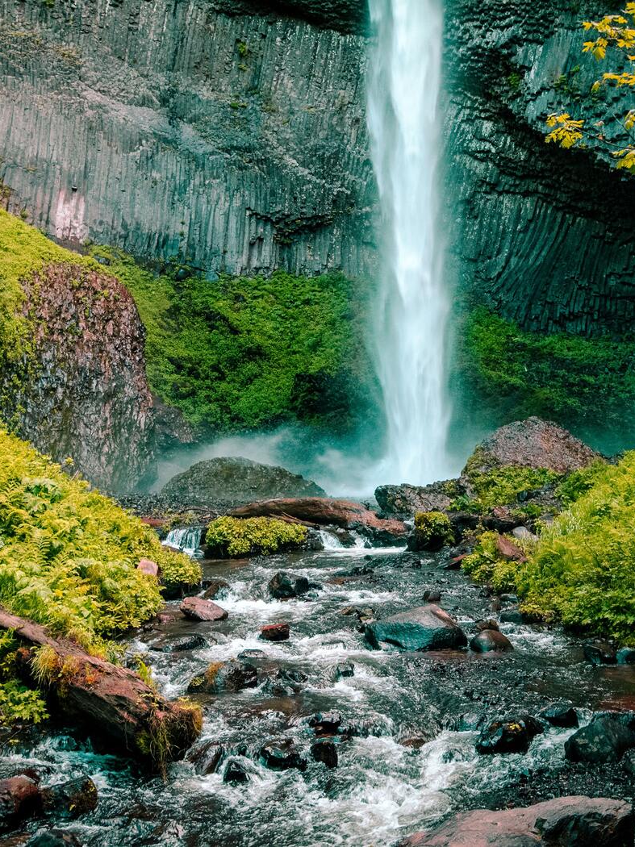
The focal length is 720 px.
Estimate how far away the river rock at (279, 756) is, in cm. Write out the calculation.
Endpoints: (259, 755), (304, 757)
Physical size ≈ 33.0 cm
Apparent size = √((304 − 259)² + (757 − 755)²) = 45 px
Distance = focal length × physical size / apparent size = 720 × 33.0 / 45 = 528.0 cm
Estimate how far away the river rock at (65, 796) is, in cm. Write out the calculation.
Endpoints: (42, 807), (97, 791)
Physical size ≈ 37.3 cm
Apparent size = √((97 − 42)² + (807 − 791)²) = 57 px
Distance = focal length × physical size / apparent size = 720 × 37.3 / 57 = 471.2 cm
